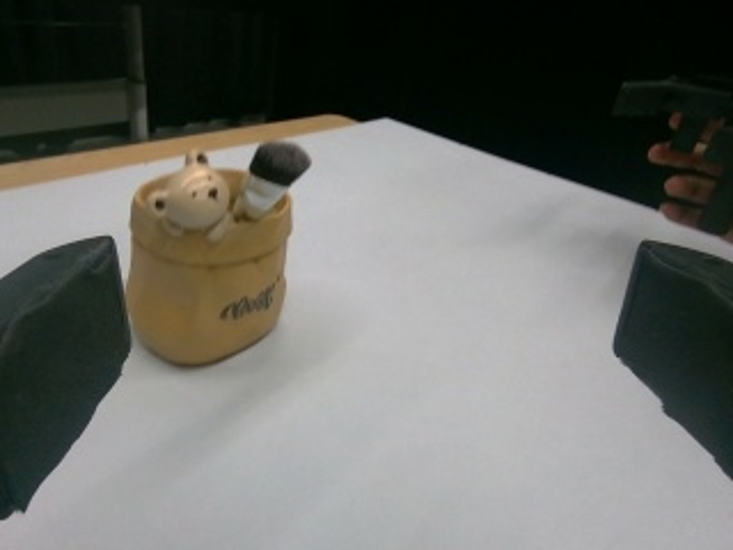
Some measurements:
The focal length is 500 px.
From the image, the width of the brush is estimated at 0.7 inches.
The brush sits 7.5 inches from the camera.
